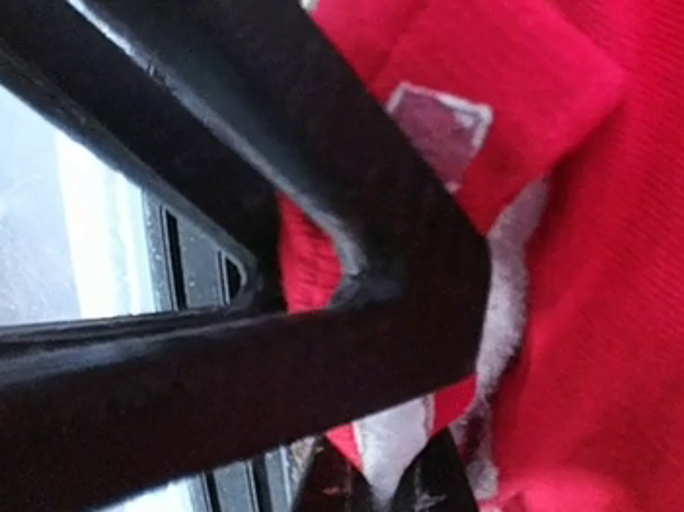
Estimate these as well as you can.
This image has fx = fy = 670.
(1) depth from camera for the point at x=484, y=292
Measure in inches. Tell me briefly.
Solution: Measured from the camera, the point at x=484, y=292 is 2.7 inches away.
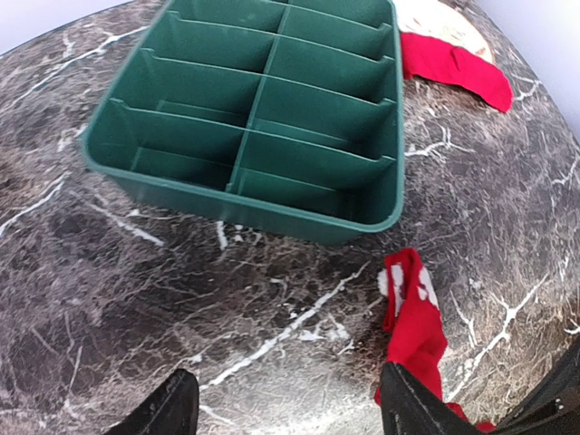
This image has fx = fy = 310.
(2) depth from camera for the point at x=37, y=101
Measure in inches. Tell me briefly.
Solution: Measured from the camera, the point at x=37, y=101 is 11.2 inches away.
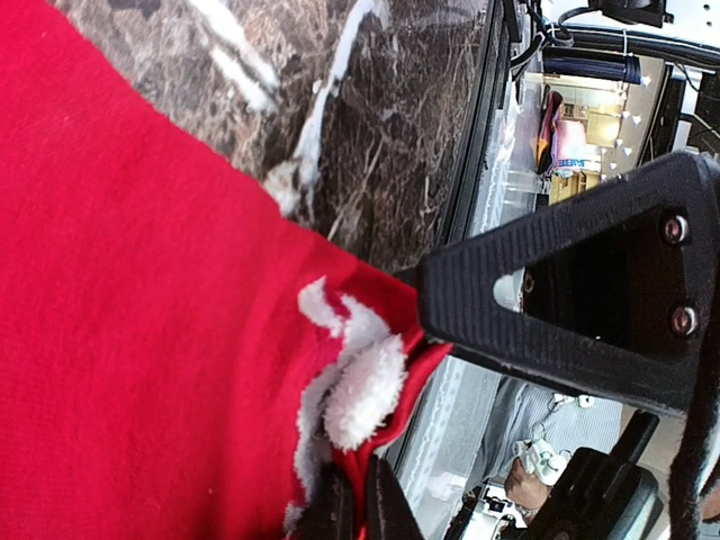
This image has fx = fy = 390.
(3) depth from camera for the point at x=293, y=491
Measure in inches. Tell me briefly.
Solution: Measured from the camera, the point at x=293, y=491 is 3.0 inches away.
